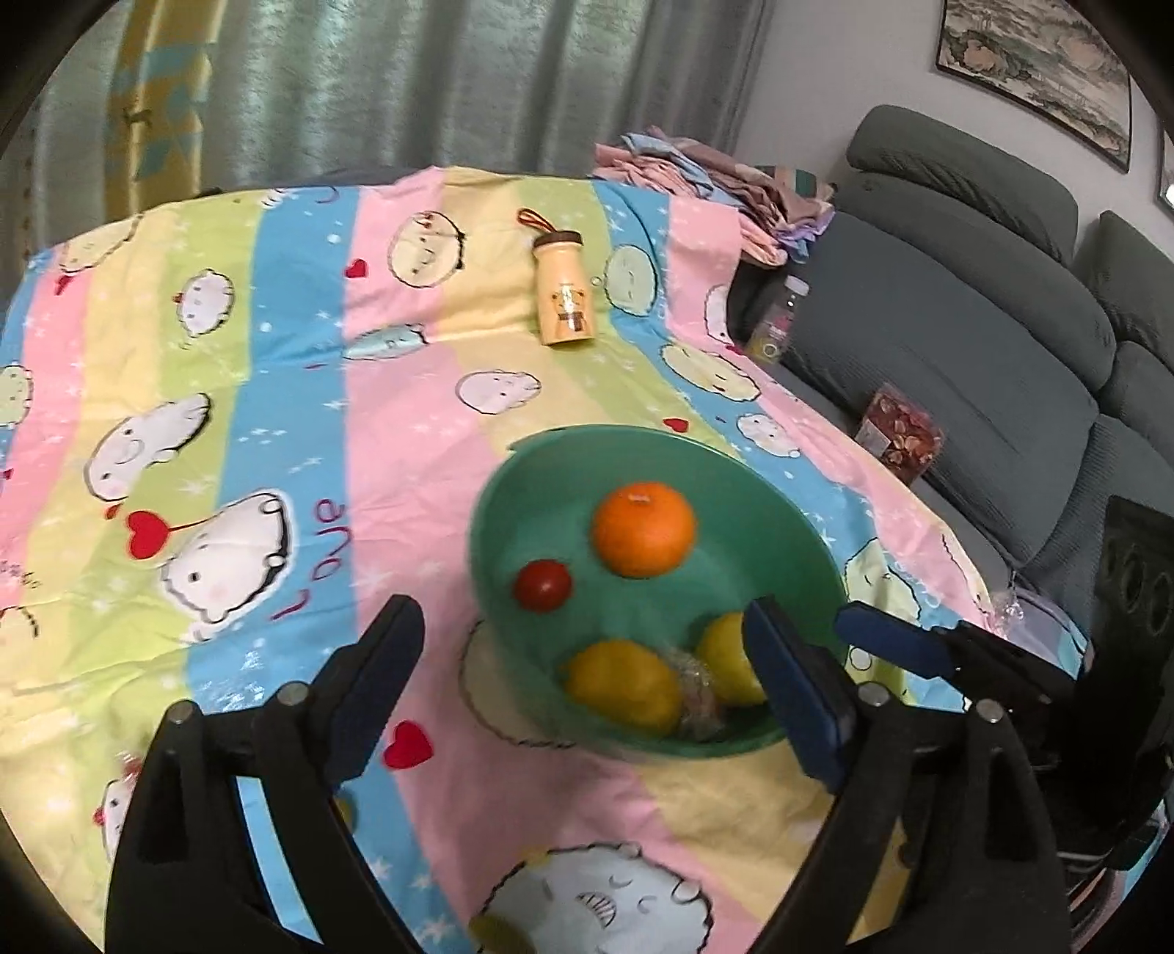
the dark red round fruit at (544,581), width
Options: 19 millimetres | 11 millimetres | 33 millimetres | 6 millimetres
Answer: 33 millimetres
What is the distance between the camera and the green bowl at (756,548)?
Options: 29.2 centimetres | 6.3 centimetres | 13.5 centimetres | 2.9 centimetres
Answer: 29.2 centimetres
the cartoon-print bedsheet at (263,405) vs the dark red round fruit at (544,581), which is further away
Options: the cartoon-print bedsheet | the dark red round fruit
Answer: the cartoon-print bedsheet
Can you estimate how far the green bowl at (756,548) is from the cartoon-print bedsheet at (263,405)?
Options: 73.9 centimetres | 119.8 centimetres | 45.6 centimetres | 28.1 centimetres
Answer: 45.6 centimetres
